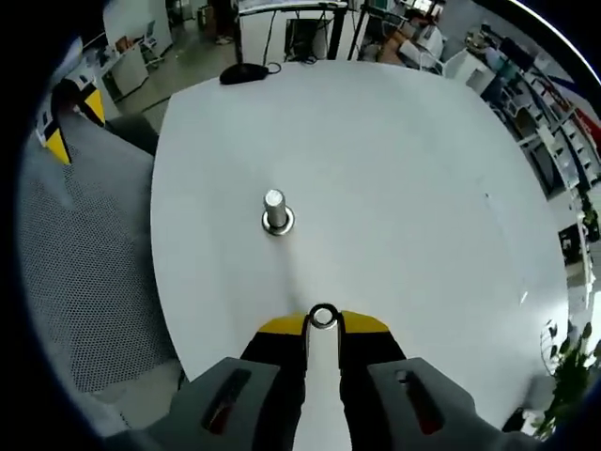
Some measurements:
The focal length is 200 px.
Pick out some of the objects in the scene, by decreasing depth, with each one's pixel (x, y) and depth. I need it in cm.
black computer mouse: [245, 72]; 31.6 cm
silver metal bolt: [278, 218]; 19.4 cm

